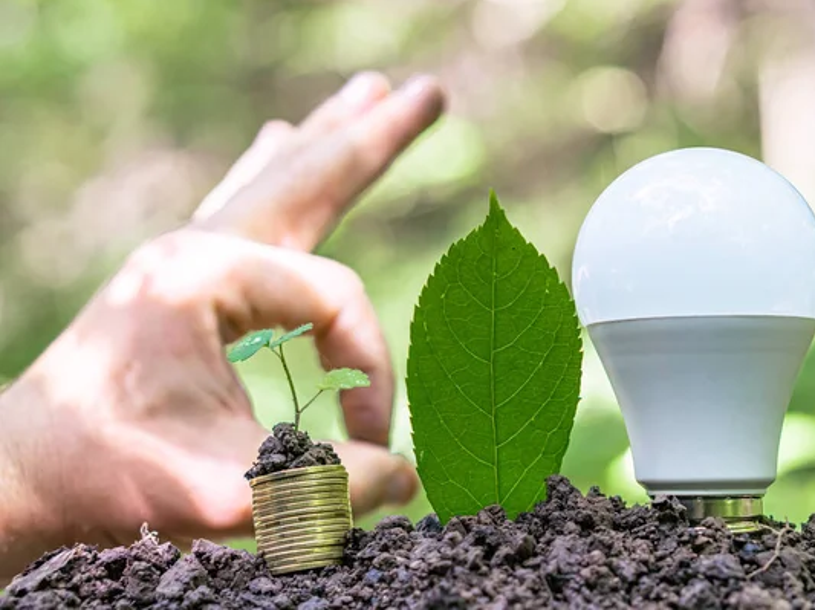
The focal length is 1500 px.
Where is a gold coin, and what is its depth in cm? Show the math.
Location: (300, 474)
Opposite edges: (250, 480), (344, 468)
Apparent span = sqrt((344 - 250)^2 + (480 - 468)^2) = 95 px
True span: about 2.3 cm
Depth = focal length * true span / apparent span = 1500 * 2.3 / 95 = 36.3 cm
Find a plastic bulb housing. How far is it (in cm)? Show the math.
Location: (702, 314)
Opposite edges: (696, 149), (708, 494)
Apparent span = sqrt((708 - 696)^2 + (494 - 149)^2) = 345 px
True span: about 8.3 cm
Depth = focal length * true span / apparent span = 1500 * 8.3 / 345 = 36.1 cm
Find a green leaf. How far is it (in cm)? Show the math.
Location: (493, 373)
Opposite edges: (480, 508), (493, 193)
Apparent span = sqrt((493 - 480)^2 + (508 - 193)^2) = 315 px
True span: about 7.6 cm
Depth = focal length * true span / apparent span = 1500 * 7.6 / 315 = 36.2 cm
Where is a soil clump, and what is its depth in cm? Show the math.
Location: (289, 453)
Opposite edges: (245, 473), (332, 448)
Apparent span = sqrt((332 - 245)^2 + (473 - 448)^2) = 91 px
True span: about 2.2 cm
Depth = focal length * true span / apparent span = 1500 * 2.2 / 91 = 36.3 cm
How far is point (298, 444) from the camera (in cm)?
36.2
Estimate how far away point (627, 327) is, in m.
0.36
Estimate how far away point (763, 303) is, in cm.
35.4
